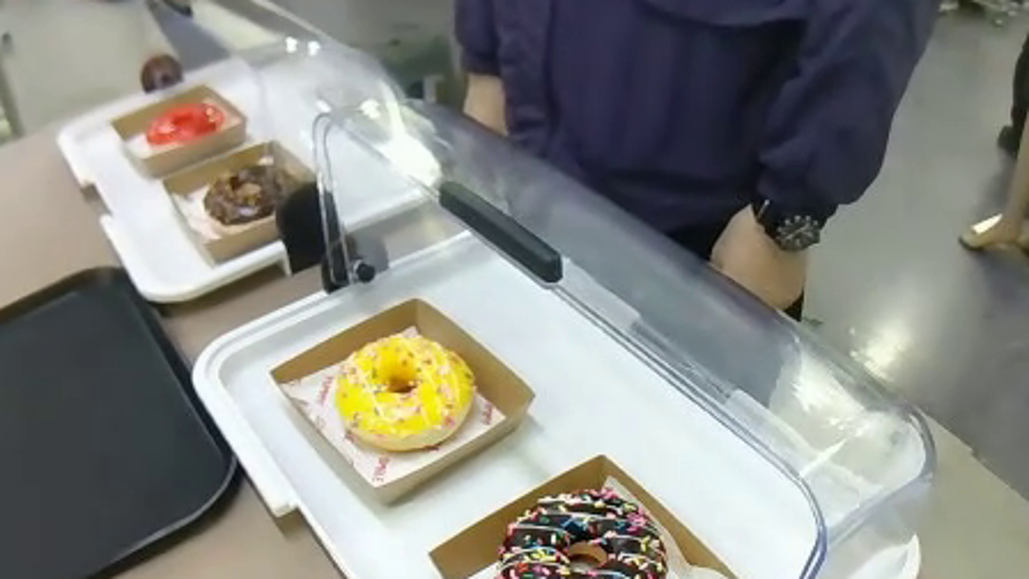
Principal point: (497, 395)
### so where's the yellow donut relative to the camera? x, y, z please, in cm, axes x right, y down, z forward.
(-6.2, -0.3, 57.5)

